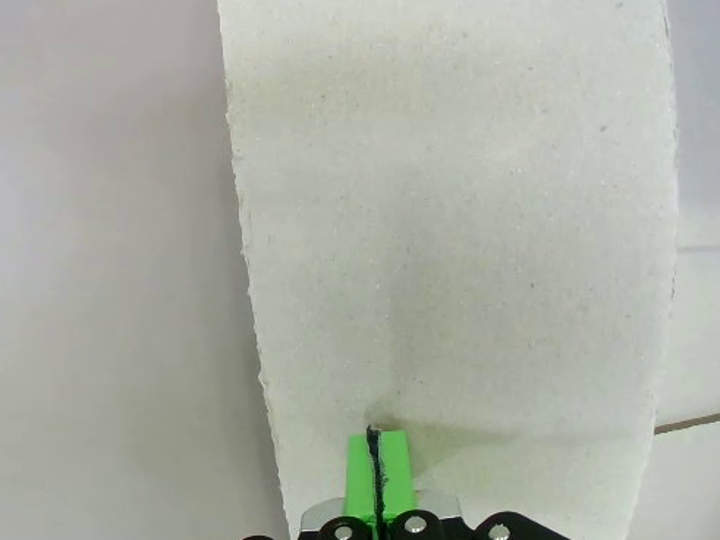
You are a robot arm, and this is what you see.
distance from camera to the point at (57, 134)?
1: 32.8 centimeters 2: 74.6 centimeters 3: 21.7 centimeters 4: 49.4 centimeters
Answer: 3
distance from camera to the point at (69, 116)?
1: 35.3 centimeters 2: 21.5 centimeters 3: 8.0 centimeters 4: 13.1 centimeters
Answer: 2
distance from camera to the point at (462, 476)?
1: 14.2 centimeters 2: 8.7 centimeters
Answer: 1
